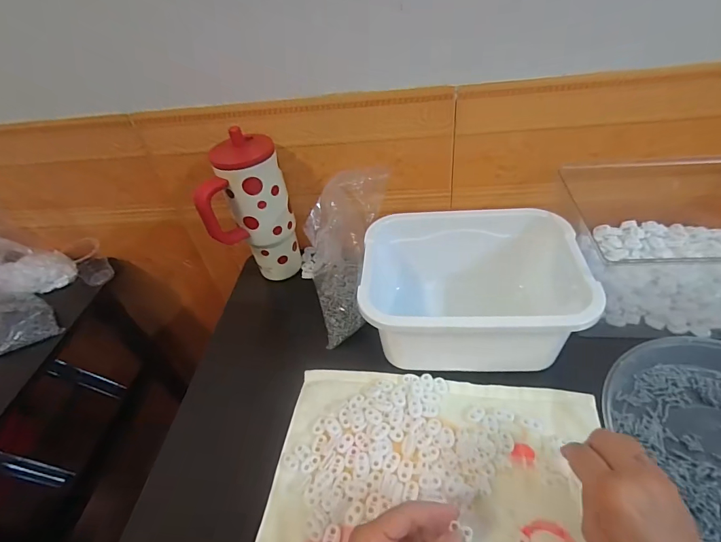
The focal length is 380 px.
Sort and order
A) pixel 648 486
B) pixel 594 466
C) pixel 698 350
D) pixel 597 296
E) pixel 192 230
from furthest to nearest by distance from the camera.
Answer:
pixel 192 230, pixel 698 350, pixel 597 296, pixel 594 466, pixel 648 486

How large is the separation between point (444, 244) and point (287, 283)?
0.978ft

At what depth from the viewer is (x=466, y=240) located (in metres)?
0.531

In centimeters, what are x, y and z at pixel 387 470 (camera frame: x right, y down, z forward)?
(2.8, 20.4, 38.9)

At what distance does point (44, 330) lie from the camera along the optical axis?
24.69 inches

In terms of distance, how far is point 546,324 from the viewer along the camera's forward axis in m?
0.385

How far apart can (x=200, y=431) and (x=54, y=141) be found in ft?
2.000

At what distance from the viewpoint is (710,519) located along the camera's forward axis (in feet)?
1.083

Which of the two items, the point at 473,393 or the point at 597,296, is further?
the point at 473,393

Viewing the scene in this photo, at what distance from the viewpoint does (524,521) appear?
13.66 inches

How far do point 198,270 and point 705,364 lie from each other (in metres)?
0.825

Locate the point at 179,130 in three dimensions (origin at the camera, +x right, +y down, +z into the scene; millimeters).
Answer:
(-286, -222, 611)

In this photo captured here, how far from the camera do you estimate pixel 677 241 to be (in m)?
0.531

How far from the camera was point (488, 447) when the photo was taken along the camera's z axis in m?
0.391

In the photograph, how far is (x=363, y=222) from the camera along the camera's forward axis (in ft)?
1.694

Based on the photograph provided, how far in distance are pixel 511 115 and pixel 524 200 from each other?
13.3cm

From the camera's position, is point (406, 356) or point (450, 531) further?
point (406, 356)

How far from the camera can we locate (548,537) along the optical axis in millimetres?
337

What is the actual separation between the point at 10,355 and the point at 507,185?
80.6 cm

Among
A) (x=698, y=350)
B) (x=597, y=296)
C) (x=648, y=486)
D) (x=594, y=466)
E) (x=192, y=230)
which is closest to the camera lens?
(x=648, y=486)

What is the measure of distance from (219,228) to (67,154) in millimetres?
449

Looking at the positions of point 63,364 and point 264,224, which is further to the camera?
point 63,364

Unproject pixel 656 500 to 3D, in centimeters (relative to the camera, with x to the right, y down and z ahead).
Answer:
(20.7, 16.0, 26.1)
